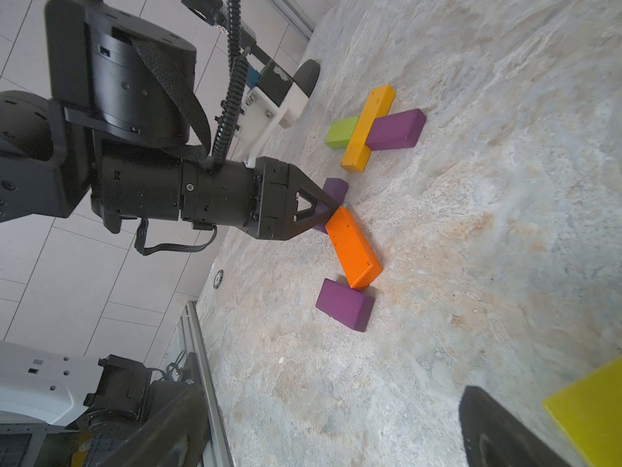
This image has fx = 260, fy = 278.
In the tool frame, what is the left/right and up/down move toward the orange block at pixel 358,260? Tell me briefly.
Go 2.1 centimeters to the right and 2.8 centimeters down.

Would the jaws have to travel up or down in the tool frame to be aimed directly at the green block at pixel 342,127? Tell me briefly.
Go up.

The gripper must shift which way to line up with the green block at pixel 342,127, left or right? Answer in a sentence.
For alignment with the green block at pixel 342,127, the direction of travel is right.

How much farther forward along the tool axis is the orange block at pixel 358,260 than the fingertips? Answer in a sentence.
The forward distance from the fingertips along the tool axis to the orange block at pixel 358,260 is 14.5 centimeters.

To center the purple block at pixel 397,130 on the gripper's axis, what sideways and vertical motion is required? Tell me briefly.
Move 6.0 centimeters to the right and 6.9 centimeters up.

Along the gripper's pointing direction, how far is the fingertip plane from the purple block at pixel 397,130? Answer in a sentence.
For the fingertips to be even with the purple block at pixel 397,130, the arm must advance 21.2 centimeters.

